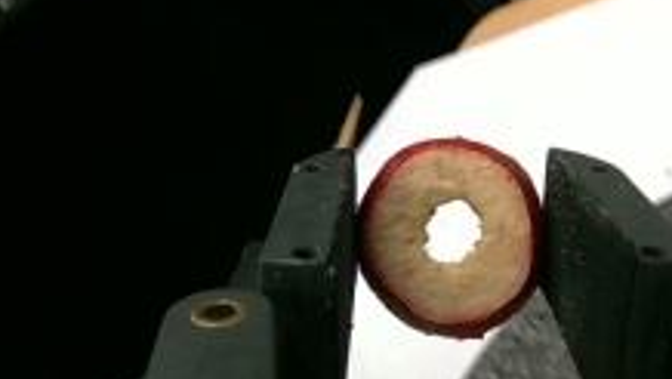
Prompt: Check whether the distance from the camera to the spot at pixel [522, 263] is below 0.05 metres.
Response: No.

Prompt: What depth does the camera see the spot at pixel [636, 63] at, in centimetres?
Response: ~34.3 centimetres.

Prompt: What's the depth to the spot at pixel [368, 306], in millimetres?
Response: ~386 millimetres.

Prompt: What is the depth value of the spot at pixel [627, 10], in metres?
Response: ~0.395 metres.

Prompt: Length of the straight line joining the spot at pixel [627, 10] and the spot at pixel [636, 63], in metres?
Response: ~0.069 metres.

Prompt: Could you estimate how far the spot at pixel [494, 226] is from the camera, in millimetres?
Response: ~103 millimetres.

